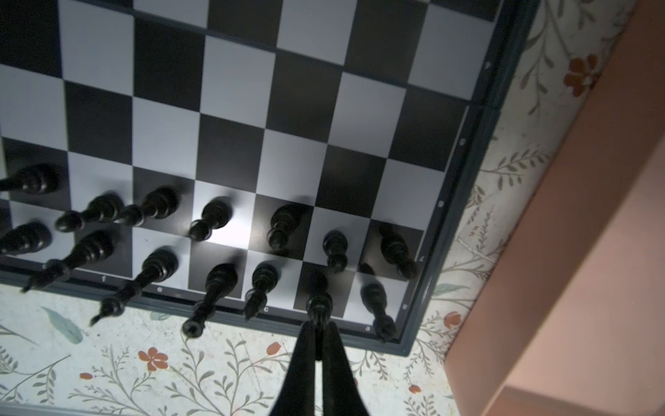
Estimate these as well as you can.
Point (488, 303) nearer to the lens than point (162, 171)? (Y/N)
N

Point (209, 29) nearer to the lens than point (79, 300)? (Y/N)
Y

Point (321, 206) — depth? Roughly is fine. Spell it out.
Eleven centimetres

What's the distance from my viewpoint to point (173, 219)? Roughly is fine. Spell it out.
Eleven centimetres

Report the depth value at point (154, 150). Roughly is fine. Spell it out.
Ten centimetres

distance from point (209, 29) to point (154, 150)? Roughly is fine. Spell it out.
Five centimetres

